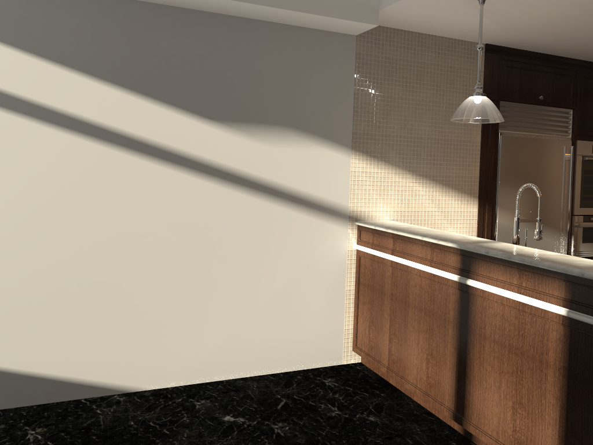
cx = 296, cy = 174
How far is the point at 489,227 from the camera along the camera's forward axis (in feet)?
14.4

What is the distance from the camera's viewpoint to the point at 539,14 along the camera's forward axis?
350 centimetres

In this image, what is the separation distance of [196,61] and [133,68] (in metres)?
0.40

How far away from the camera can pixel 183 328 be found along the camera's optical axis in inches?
134

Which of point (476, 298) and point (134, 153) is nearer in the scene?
point (476, 298)

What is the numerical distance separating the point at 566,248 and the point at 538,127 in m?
1.16

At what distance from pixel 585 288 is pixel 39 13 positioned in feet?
10.5

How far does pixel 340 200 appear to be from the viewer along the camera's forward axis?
12.6 ft

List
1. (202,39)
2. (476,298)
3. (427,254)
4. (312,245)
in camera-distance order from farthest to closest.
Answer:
(312,245), (202,39), (427,254), (476,298)

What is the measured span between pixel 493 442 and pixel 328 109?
2.31 metres

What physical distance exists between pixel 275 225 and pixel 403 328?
111 centimetres

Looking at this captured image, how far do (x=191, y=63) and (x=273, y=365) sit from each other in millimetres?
2183

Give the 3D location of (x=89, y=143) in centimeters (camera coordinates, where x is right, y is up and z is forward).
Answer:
(-127, 19, 313)

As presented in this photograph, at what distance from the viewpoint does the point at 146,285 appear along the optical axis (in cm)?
329

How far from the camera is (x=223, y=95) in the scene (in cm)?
346

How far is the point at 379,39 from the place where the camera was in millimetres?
3926

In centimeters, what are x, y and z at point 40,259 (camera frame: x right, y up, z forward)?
(-152, -51, 304)

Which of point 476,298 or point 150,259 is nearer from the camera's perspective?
point 476,298

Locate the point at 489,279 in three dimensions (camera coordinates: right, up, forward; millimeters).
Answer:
(1000, -546, 2648)

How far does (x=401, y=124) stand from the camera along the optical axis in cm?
403

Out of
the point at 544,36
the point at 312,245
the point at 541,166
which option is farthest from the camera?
the point at 541,166

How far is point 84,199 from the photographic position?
313cm
